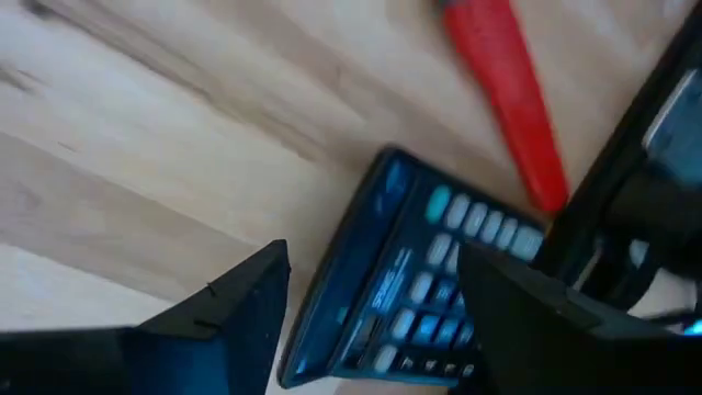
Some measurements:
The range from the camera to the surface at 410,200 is 6.6 inches.
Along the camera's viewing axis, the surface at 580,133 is 8.8 inches out.
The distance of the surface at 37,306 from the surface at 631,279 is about 13.9 inches.
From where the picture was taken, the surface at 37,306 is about 6.5 inches away.
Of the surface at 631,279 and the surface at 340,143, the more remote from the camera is the surface at 631,279.
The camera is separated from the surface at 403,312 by 7.3 inches.
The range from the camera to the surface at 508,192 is 8.6 inches.
